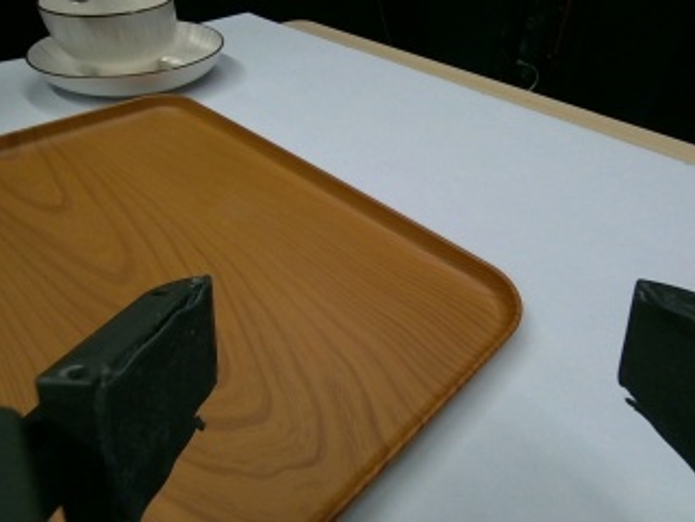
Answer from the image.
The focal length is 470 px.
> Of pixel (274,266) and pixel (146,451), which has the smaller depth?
Pixel (146,451).
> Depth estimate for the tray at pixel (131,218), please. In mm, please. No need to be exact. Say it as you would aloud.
Three hundred nine millimetres.
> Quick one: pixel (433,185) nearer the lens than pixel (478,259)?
No.
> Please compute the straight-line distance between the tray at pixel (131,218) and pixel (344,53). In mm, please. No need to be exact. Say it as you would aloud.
Three hundred fifty-two millimetres.
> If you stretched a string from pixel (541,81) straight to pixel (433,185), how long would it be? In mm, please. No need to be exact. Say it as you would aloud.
One thousand four hundred eighty-five millimetres.
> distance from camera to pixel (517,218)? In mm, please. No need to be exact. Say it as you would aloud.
Three hundred nine millimetres.
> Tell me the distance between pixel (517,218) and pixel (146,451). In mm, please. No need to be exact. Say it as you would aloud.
Two hundred eighty-six millimetres.
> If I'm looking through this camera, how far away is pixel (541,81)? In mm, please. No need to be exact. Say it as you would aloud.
One thousand five hundred seventy-seven millimetres.
